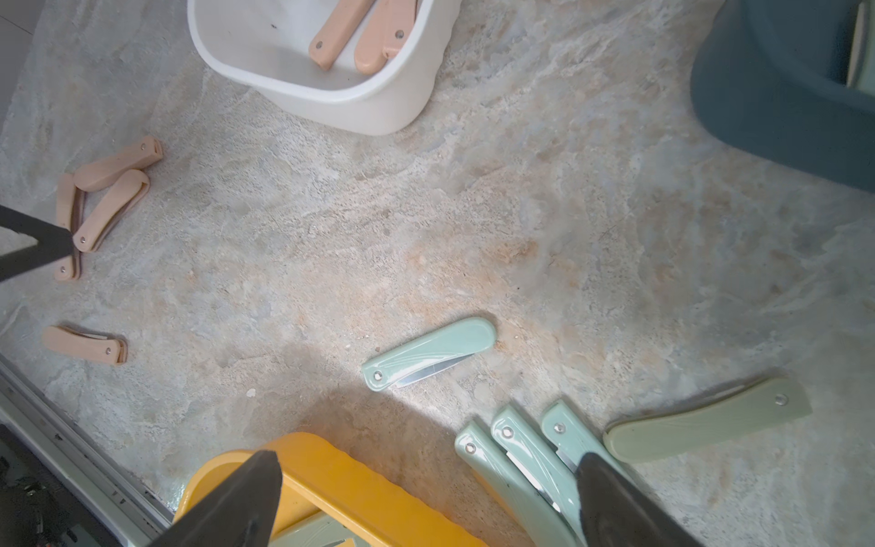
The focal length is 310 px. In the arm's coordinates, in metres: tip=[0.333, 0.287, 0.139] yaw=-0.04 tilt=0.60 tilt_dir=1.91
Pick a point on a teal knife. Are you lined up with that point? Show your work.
Teal knife: pixel (426, 356)
Going straight down, the gripper lands at: (470, 379)
Error right in the picture ≈ -0.030 m
Error up in the picture ≈ 0.015 m
Picture right, in the arm's axes = (cos(yaw), sin(yaw)) = (cos(-0.04), sin(-0.04)) = (0.999, -0.040)
Picture up, in the arm's axes = (-sin(yaw), cos(yaw)) = (0.040, 0.999)
Move = error right × picture right + error up × picture up = -0.030 × (0.999, -0.040) + 0.015 × (0.040, 0.999) = (-0.029, 0.016) m
Goal = tip + move = (0.333, 0.287) + (-0.029, 0.016) = (0.304, 0.303) m
Distance to move = √((-0.029)² + 0.016²) = 0.033 m
Lined up (within 0.02 m)? 0.033 ≥ 0.02, so no
